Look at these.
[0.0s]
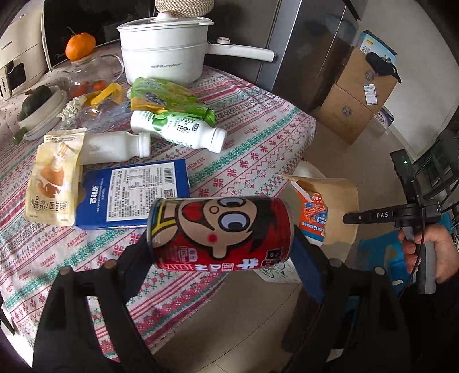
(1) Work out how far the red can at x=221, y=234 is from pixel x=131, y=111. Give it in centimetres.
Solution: 34.6 cm
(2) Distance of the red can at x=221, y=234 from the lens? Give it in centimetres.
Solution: 9.3 cm
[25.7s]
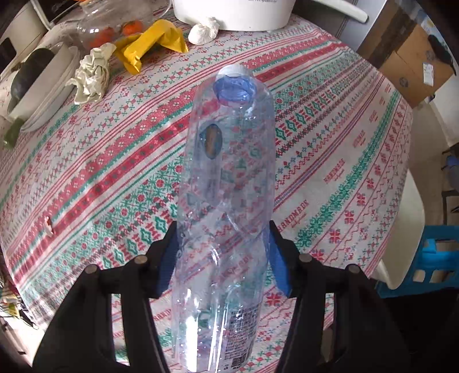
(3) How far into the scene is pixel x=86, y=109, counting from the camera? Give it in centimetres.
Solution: 17.4 cm
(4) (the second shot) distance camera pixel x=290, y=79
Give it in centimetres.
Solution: 19.1 cm
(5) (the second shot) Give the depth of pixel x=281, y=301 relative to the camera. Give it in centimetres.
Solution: 12.6 cm
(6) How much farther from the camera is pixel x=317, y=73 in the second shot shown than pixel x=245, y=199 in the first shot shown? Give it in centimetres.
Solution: 9.1 cm
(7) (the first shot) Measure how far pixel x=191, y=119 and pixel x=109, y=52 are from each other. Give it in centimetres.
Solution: 35.1 cm
